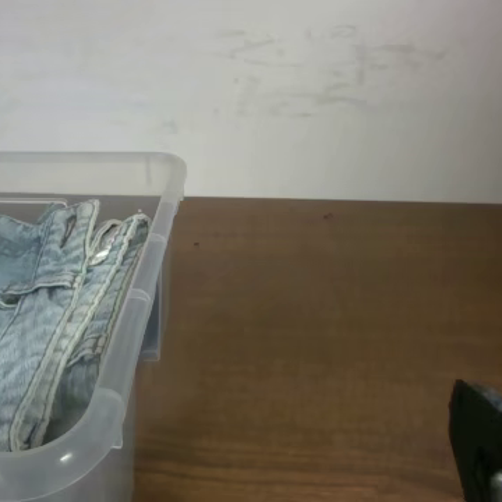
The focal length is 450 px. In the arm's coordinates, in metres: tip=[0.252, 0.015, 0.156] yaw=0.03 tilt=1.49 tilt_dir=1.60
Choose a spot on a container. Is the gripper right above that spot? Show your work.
Container: at (80, 467)
Spot straight below the gripper: below the image
Offset right in the image ≈ -0.032 m
Offset up in the image ≈ 0.014 m
Image right, in the arm's axes = (cos(yaw), sin(yaw)) = (cos(0.03), sin(0.03)) = (1.000, 0.030)
Image up, in the arm's axes = (-sin(yaw), cos(yaw)) = (-0.030, 1.000)
Move = offset right × image right + offset up × image up = -0.032 × (1.000, 0.030) + 0.014 × (-0.030, 1.000) = (-0.032, 0.013) m
New position = tip + move = (0.252, 0.015) + (-0.032, 0.013) = (0.220, 0.028) m
Length of the move = √((-0.032)² + 0.013²) = 0.035 m
Lined up (within 0.02 m)? 0.035 ≥ 0.02, so no
